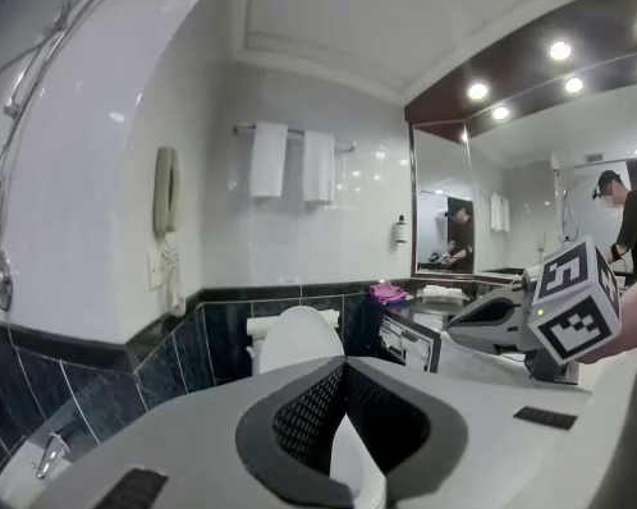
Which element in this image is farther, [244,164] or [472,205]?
[472,205]

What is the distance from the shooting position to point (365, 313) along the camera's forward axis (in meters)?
1.039

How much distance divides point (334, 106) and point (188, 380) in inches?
57.00

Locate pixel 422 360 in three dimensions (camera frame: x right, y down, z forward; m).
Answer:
(0.386, 0.406, 0.608)

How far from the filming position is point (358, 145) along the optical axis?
101.8 centimetres

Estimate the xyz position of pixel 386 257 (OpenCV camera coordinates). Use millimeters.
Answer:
(400, 18, 1085)

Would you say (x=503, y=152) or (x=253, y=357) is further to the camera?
(x=503, y=152)

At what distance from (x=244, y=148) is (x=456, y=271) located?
1.358m

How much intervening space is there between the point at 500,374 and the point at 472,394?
55.6cm

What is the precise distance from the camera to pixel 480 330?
16.0 centimetres

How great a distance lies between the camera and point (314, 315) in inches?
30.42

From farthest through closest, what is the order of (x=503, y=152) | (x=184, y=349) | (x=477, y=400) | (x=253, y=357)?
(x=503, y=152)
(x=253, y=357)
(x=184, y=349)
(x=477, y=400)

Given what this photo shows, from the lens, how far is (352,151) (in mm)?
1007

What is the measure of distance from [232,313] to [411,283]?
103.4 cm

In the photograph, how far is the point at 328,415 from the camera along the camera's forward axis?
0.259ft

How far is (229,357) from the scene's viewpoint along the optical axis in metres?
0.862

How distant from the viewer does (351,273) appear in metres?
1.025

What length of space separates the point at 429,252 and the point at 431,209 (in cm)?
28.4

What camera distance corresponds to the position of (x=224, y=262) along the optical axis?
2.799ft

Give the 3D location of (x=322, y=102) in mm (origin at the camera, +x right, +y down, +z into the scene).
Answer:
(0, -866, 949)

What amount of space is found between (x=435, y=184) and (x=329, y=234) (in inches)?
30.71

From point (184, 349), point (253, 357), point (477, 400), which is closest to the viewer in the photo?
point (477, 400)

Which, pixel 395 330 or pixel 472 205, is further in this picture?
pixel 472 205
